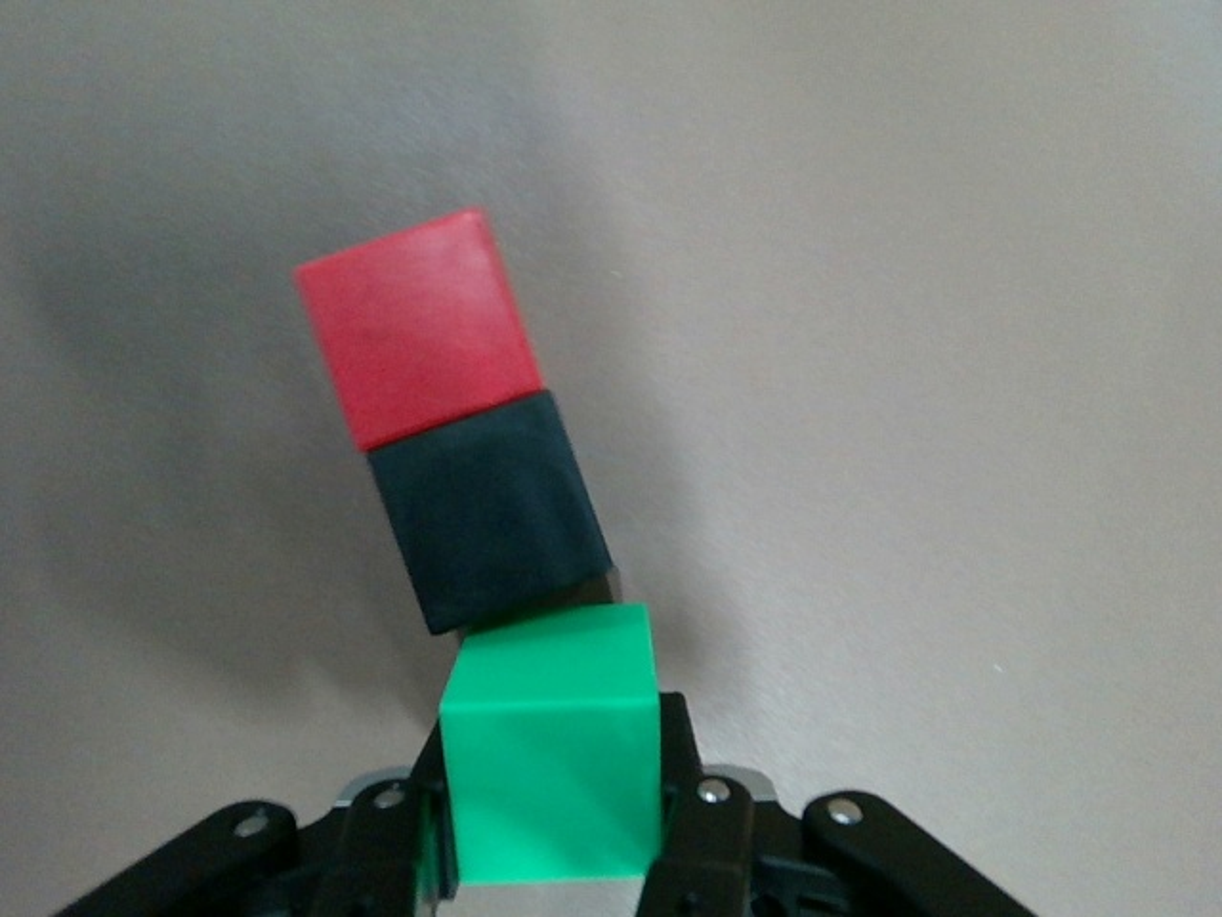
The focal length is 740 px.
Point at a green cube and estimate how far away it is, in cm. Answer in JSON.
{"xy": [548, 705], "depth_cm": 12.0}
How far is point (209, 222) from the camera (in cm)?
16.3
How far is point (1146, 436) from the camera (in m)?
0.183
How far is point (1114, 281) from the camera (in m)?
0.183
